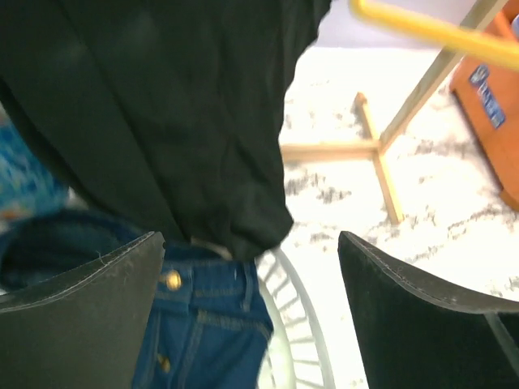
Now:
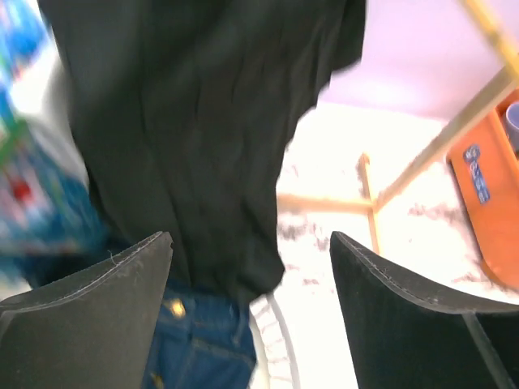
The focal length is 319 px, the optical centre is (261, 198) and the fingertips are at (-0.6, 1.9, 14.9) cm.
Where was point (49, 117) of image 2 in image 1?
out of view
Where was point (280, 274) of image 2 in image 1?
[287, 226]
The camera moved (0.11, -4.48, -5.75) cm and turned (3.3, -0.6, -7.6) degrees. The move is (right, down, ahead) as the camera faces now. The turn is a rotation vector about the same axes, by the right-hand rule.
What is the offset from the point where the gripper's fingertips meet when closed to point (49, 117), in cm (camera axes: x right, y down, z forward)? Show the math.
Match in image 1: out of view, so can't triangulate
Depth by eye ~ 18.5 cm
Right of the camera ~ -12.5 cm
Down from the camera ~ -4.8 cm
Offset = (right, down, depth) - fingertips = (-12.5, -4.8, 18.5) - (-0.6, 1.9, 14.9) = (-11.9, -6.7, 3.6) cm
Is that point where the fingertips would close? no
